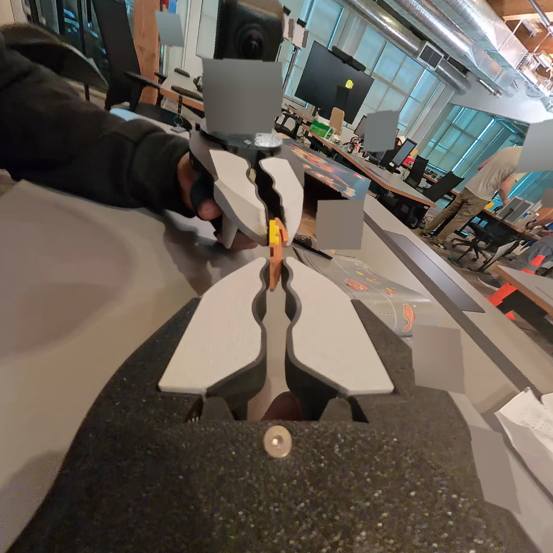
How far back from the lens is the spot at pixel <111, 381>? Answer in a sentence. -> In camera coordinates, the spot at pixel <111, 381> has a depth of 64 mm.
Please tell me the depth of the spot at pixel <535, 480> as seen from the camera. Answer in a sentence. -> The z-distance from the camera to the spot at pixel <535, 480> is 208 mm.
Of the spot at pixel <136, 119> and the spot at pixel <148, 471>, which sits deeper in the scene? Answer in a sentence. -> Out of the spot at pixel <136, 119> and the spot at pixel <148, 471>, the one further from the camera is the spot at pixel <136, 119>.
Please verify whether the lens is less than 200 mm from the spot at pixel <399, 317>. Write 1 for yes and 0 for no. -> 0
